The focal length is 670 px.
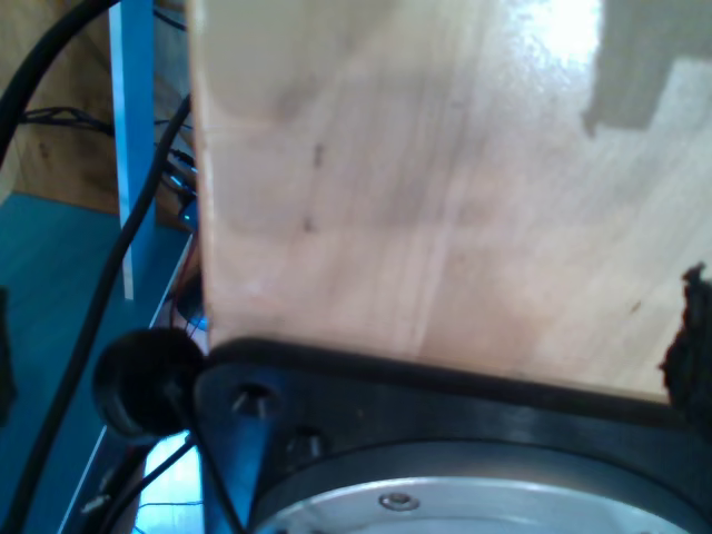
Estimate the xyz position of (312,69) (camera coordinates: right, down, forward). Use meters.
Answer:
(-0.006, -0.028, 0.095)

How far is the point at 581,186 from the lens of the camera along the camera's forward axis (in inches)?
4.06

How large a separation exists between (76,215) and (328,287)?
1080mm

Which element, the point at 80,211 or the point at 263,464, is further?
the point at 80,211

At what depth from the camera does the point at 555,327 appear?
12.3 centimetres

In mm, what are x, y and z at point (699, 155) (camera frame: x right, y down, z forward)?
(49, -17, 98)

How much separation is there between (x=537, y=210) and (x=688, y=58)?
2.9 cm

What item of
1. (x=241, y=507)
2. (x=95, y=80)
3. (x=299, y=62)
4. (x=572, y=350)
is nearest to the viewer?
(x=299, y=62)

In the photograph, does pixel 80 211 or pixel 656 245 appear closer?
pixel 656 245

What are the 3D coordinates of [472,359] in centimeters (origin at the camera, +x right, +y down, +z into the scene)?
(2.3, 1.7, 13.1)

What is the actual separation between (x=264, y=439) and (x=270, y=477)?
0.013 m

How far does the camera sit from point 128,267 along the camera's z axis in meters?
1.021

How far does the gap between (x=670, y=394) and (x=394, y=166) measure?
0.243 feet

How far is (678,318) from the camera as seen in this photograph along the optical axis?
0.387 ft

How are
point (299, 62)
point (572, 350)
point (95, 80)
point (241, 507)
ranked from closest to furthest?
point (299, 62)
point (572, 350)
point (241, 507)
point (95, 80)

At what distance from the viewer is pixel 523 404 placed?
0.131m

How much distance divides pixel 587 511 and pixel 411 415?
0.138 ft

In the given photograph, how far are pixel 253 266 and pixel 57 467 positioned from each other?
2.877 ft

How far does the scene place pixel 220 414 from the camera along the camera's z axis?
14.2 centimetres

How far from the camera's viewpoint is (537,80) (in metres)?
0.093

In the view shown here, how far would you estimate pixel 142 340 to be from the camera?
14.6 cm

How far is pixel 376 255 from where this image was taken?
11.6 cm

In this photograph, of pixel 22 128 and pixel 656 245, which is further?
pixel 22 128
